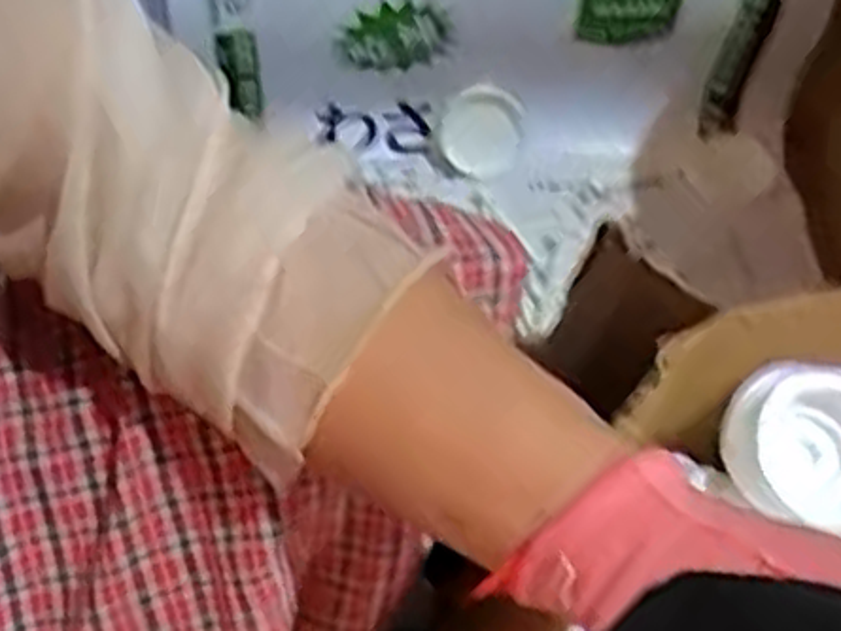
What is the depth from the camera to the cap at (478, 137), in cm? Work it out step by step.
Edge pixels: (478, 83), (478, 180)
True size parallel to the image plane ≈ 8.6 cm
Size in the image = 180 - 83 = 97 px
Focal length ≈ 1180 px
Distance from the camera = focal length * true size / size in the image = 1180 * 8.6 / 97 = 104.6 cm
